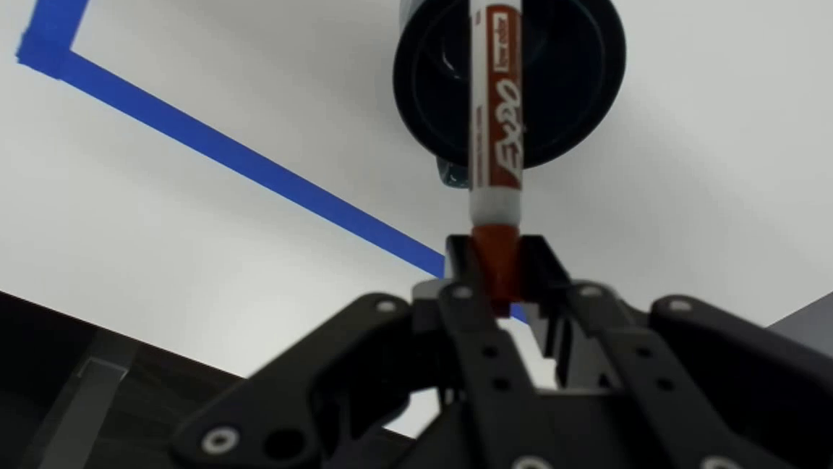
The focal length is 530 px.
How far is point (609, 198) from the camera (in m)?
0.405
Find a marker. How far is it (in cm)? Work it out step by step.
Position in the image: (497, 124)
Endpoints: (470, 138), (522, 138)
Apparent size = 522 - 470 = 52 px
Physical size ~ 1.7 cm
Depth = focal length * physical size / apparent size = 530 * 1.7 / 52 = 17.3 cm
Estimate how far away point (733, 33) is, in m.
0.322
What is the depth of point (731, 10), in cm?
31.3
